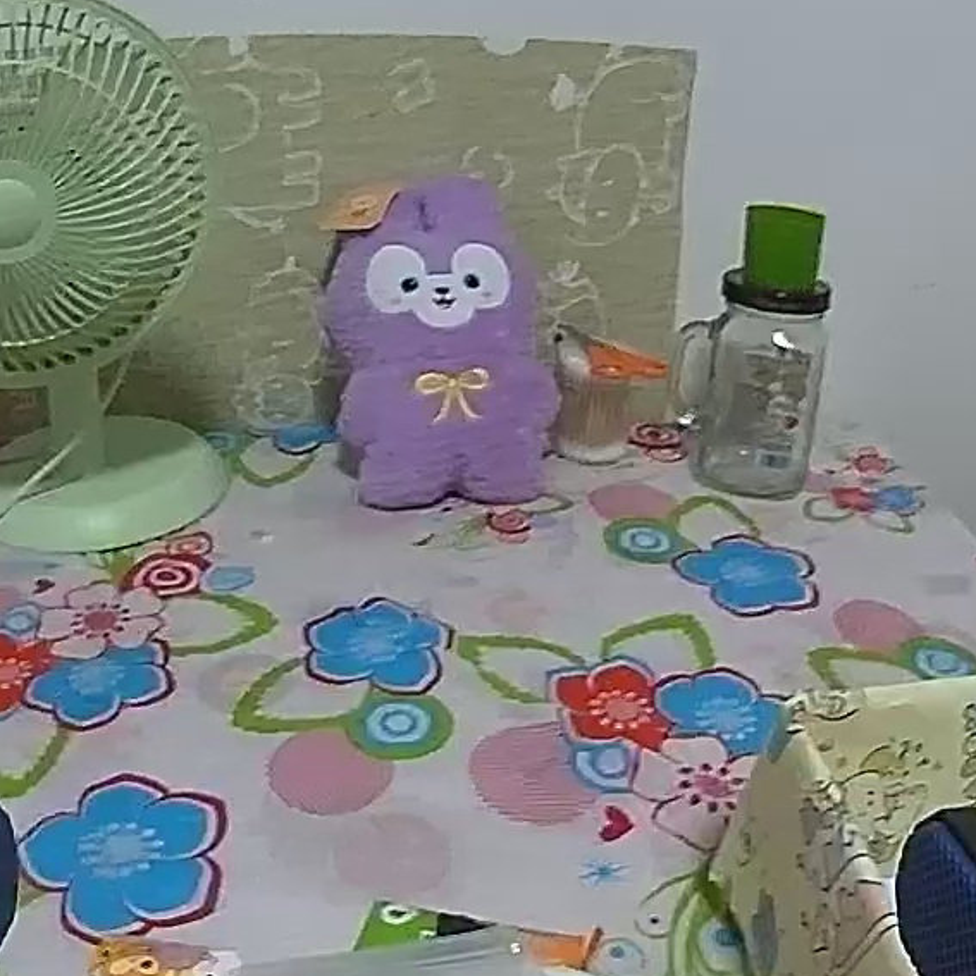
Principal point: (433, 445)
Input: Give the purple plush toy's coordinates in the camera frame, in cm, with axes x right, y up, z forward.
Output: -1.7, 12.7, 65.6
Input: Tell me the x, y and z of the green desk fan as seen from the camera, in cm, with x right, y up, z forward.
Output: -21.6, 15.5, 46.5
